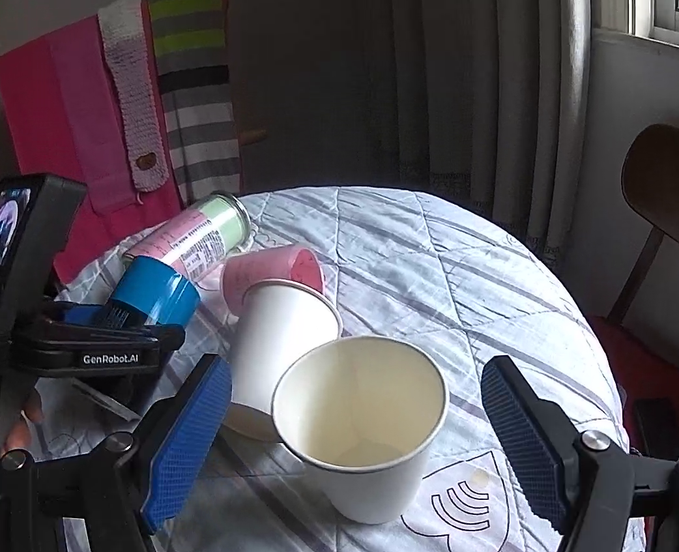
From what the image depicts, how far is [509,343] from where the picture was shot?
0.915 feet

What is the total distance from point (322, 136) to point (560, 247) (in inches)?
38.36

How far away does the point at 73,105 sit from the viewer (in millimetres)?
855

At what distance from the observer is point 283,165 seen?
4.753 ft

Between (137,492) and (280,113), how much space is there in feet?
4.741

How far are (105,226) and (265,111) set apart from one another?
2.241ft

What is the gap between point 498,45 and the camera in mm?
690

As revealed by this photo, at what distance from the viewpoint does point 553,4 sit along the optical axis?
52.0 centimetres

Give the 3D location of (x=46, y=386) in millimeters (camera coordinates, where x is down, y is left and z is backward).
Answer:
(102, 264, -282)

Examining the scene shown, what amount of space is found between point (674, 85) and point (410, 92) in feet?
2.454

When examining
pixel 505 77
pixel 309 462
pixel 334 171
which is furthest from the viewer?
pixel 334 171

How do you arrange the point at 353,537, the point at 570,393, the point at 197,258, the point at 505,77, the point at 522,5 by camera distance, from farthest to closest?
the point at 505,77 → the point at 522,5 → the point at 197,258 → the point at 570,393 → the point at 353,537

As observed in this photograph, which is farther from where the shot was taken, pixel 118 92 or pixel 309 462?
pixel 118 92

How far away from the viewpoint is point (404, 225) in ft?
1.411

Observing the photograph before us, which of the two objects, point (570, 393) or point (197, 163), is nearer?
point (570, 393)

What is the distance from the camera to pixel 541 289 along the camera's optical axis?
1.066 ft

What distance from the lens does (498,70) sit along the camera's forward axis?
28.93 inches

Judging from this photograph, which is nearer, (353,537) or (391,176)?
(353,537)

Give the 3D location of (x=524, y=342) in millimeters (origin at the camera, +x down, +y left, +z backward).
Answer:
(51, -139, -277)

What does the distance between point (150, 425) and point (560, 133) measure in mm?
808

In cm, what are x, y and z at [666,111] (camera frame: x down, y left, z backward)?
(-28.6, -57.9, -48.9)

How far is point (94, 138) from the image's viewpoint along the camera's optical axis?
91.8 cm

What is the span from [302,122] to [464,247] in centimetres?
117.5
